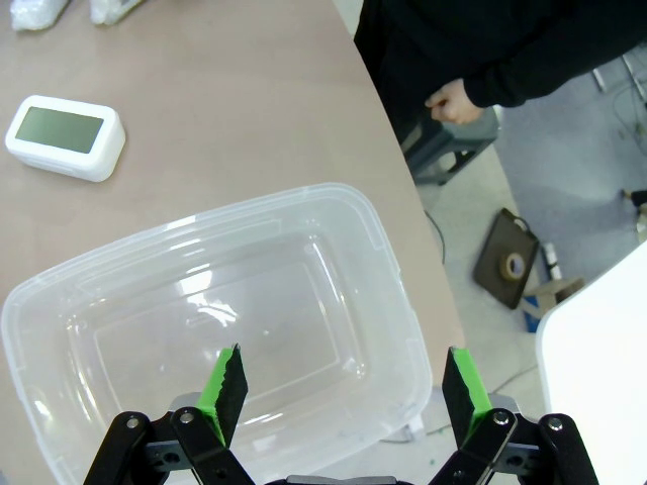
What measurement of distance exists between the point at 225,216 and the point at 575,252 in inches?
79.45

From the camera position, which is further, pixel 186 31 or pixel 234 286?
pixel 186 31

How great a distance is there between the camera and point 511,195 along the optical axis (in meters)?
1.57

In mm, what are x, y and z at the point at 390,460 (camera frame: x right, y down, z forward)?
(78, 245, 375)

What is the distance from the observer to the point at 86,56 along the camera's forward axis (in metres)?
0.35

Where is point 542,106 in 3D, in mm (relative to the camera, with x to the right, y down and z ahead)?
(1296, -854, 1792)

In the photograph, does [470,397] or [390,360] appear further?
[390,360]

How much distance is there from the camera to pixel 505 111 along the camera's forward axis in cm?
169.3

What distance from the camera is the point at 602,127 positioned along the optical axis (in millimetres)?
1970

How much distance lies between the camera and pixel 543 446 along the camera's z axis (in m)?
0.08

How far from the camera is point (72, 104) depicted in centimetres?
29.6

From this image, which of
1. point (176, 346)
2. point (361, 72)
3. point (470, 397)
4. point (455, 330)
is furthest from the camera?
point (361, 72)

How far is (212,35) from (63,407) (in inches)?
18.16

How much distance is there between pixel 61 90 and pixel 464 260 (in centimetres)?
145.2

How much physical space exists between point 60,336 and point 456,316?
0.44m

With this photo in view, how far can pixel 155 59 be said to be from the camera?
368 millimetres

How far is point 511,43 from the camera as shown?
0.43m

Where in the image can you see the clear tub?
[344, 293]
